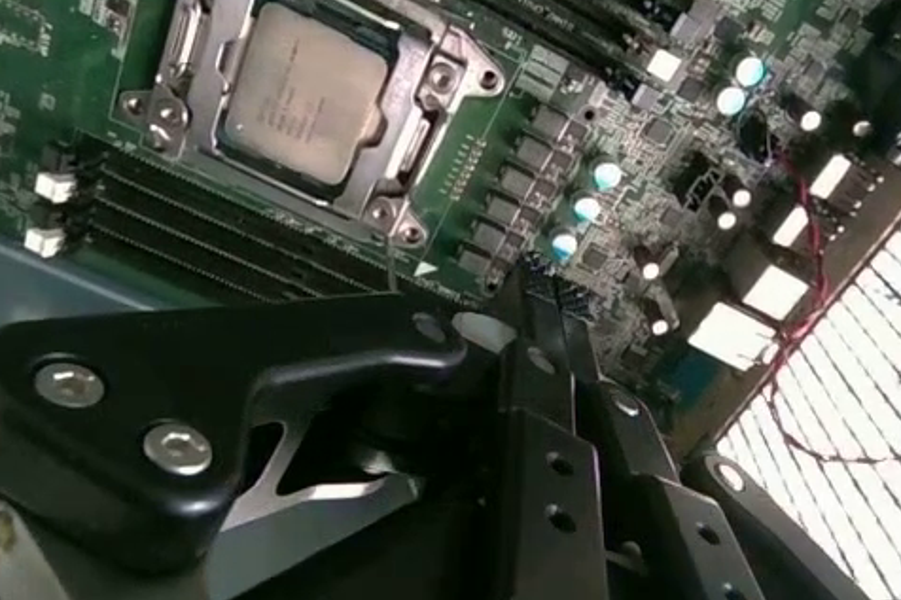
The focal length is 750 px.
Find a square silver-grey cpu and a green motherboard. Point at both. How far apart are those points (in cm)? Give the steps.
Square silver-grey cpu: pixel (305, 93), depth: about 22.0 cm
Green motherboard: pixel (10, 6), depth: about 21.6 cm
Difference in the image plane: about 8.9 cm
Depth difference = 22.0 - 21.6 = 0.4 cm
Total distance = sqrt(difference in the image plane^2 + depth difference^2) = sqrt(8.9^2 + 0.4^2) = 8.9 cm
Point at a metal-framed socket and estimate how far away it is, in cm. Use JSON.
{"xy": [180, 53], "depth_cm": 21.6}
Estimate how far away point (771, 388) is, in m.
0.233
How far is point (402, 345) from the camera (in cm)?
10.5
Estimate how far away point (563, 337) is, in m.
0.137
